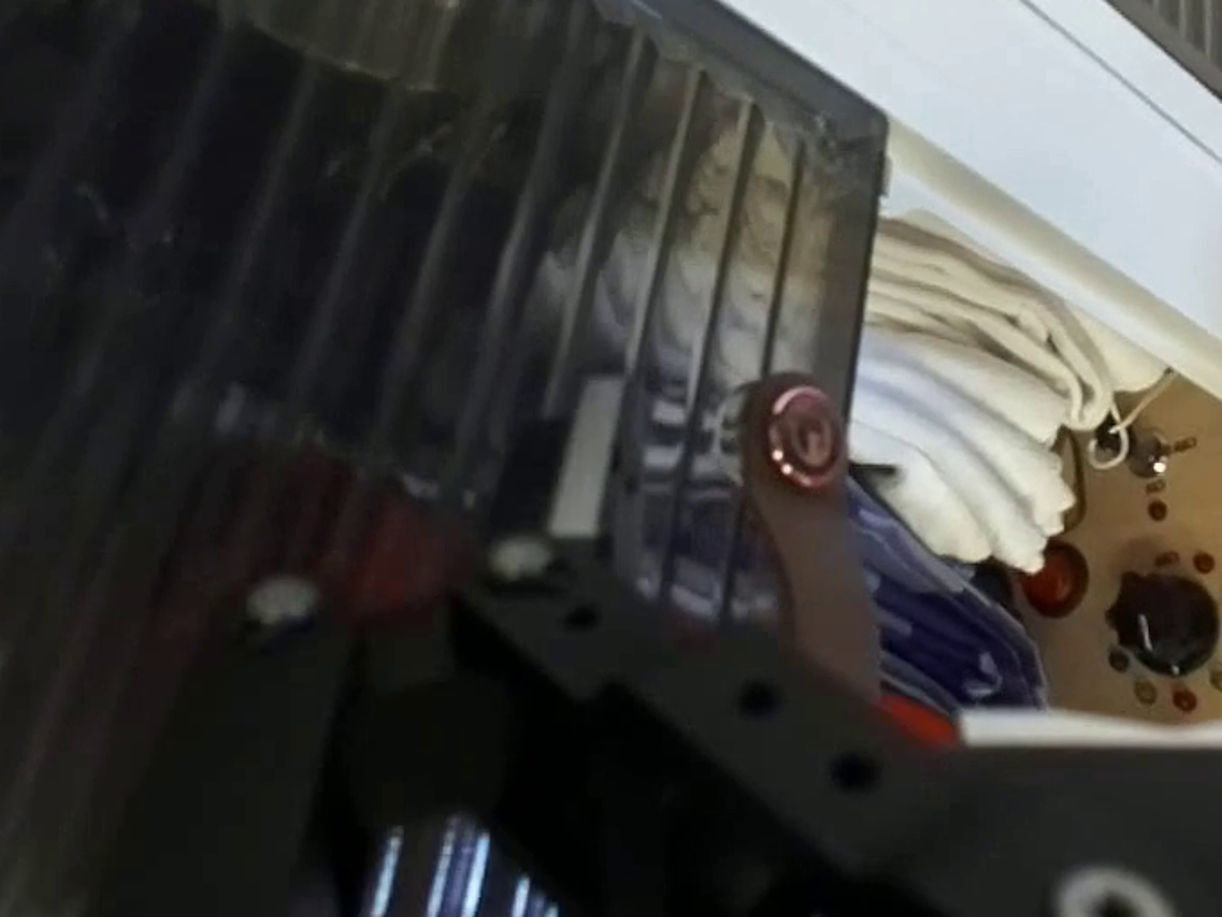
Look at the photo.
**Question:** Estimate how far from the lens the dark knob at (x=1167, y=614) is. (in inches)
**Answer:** 15.0in

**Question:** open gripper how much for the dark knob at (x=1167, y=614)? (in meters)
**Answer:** 0.030m

